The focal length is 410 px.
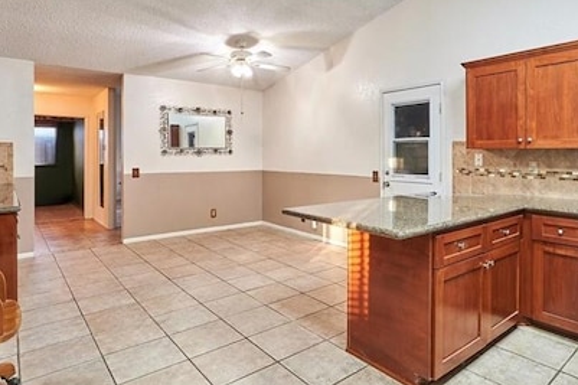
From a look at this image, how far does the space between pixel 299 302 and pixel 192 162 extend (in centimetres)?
346

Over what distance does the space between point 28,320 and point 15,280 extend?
352mm

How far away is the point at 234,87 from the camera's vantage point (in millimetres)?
6469

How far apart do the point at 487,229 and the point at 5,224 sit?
10.8ft

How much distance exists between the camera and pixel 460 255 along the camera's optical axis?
2.24m

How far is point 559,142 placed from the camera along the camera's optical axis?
274 cm

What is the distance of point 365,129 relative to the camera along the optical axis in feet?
15.7

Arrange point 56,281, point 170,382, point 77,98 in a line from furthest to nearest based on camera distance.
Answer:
point 77,98 → point 56,281 → point 170,382

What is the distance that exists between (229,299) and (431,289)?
2.02m

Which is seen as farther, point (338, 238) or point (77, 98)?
point (77, 98)

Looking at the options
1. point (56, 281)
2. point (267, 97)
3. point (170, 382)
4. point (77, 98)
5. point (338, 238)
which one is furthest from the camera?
point (77, 98)

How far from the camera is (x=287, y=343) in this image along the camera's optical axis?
280cm

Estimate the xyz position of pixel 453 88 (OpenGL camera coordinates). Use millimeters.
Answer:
(1609, 1013, -3721)

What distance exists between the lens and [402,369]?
229 centimetres

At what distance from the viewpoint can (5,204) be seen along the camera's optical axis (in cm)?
327

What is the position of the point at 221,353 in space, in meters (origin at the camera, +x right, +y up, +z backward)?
(-0.40, -1.00, -2.71)

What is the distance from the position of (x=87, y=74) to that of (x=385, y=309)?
5117 mm

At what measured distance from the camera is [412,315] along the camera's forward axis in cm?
220

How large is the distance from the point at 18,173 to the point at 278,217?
11.1ft

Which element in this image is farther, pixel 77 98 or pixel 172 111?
pixel 77 98

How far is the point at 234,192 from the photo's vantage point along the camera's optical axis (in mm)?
6700

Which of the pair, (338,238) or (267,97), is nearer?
(338,238)

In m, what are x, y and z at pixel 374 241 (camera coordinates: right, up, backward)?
(0.51, -0.28, -2.39)
